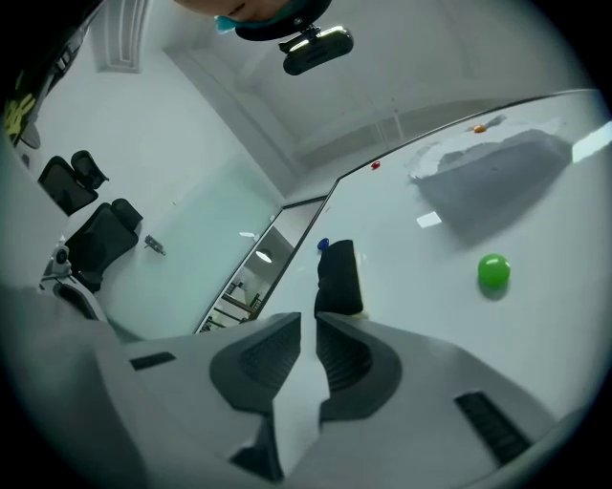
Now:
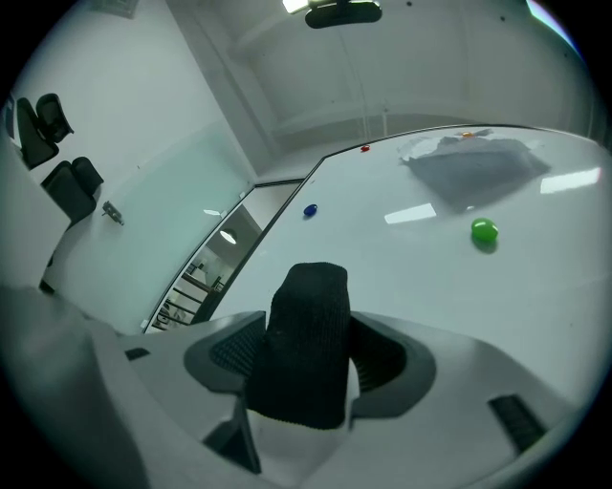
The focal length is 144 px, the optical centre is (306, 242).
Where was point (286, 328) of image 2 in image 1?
on the gripper
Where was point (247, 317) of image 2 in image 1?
on the gripper
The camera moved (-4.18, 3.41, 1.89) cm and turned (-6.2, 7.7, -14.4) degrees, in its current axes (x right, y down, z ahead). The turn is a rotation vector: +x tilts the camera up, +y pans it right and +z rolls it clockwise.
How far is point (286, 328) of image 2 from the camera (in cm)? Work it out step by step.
Match in image 1: it moves with the camera, so can't triangulate
Estimated depth ≈ 9.6 cm
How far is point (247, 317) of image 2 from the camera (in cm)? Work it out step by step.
Match in image 1: it moves with the camera, so can't triangulate
Estimated depth ≈ 9.2 cm
